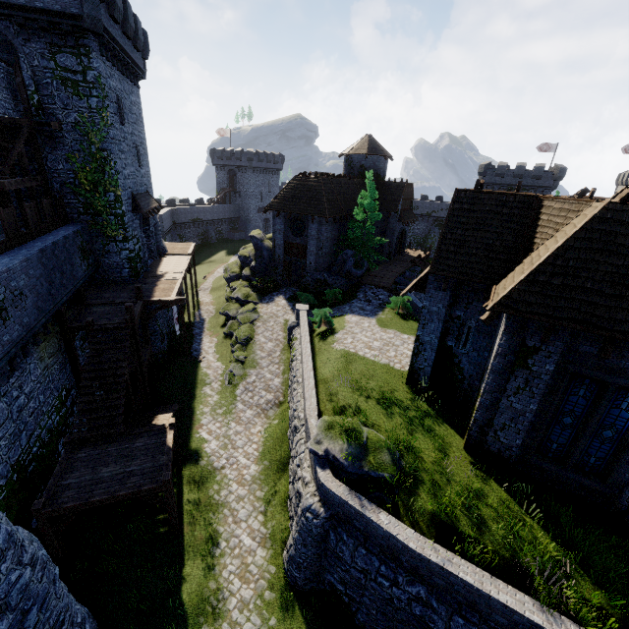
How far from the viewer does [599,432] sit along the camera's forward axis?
966cm

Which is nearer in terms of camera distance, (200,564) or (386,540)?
(386,540)

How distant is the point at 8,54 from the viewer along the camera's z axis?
54.3ft

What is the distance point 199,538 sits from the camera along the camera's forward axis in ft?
42.3

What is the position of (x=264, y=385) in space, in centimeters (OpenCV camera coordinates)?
(-330, 474, 2094)

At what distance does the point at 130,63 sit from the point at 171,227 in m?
34.6

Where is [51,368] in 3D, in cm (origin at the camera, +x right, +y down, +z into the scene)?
(-1258, 256, 1505)

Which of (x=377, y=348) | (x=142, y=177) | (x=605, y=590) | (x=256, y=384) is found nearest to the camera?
(x=605, y=590)

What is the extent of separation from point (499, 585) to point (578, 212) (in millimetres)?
11470

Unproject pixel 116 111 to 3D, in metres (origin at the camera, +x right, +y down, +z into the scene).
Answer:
(-12.49, -12.80, 19.83)

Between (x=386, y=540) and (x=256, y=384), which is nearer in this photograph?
(x=386, y=540)

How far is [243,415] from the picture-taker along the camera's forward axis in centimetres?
1916

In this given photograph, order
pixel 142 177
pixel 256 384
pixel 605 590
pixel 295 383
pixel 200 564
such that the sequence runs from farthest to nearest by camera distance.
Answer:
pixel 142 177, pixel 256 384, pixel 295 383, pixel 200 564, pixel 605 590

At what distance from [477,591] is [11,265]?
18.2 m

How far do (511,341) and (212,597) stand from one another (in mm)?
13670

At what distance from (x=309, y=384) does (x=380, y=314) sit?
10.6m

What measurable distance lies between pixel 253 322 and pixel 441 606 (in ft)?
70.9

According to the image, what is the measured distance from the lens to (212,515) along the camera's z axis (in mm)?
13859

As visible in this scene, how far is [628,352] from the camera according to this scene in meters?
8.59

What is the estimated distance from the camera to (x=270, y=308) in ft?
94.4

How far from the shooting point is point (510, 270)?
38.8ft

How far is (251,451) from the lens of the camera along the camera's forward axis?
16.8 metres

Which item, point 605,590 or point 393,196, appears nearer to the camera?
point 605,590
